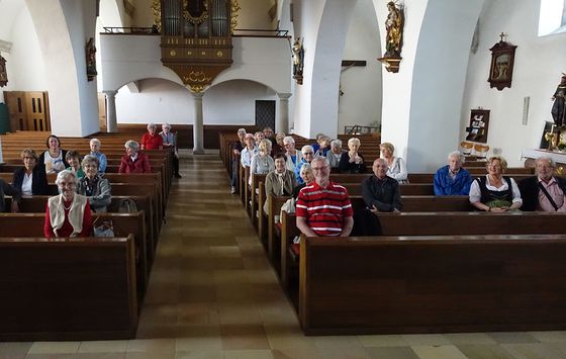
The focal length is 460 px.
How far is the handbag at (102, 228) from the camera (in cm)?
392.0
